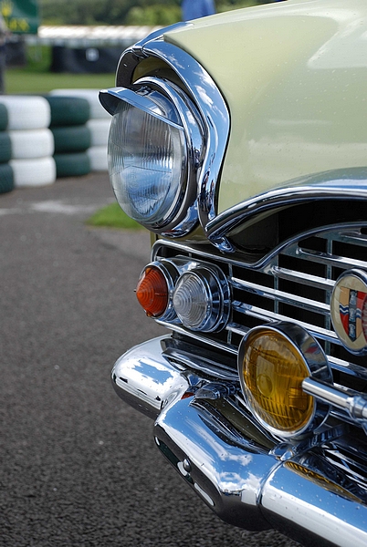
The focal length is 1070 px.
The camera depth at the chrome headlight bezel at (188, 160) is 1.31 m.
The headlight glass lens at (146, 164) lies at roughly 1.36 m from the camera.
The surface at (257, 108) lies at roughly 1.28 m from the camera.
The camera depth at the surface at (123, 75) is 1.50 m.
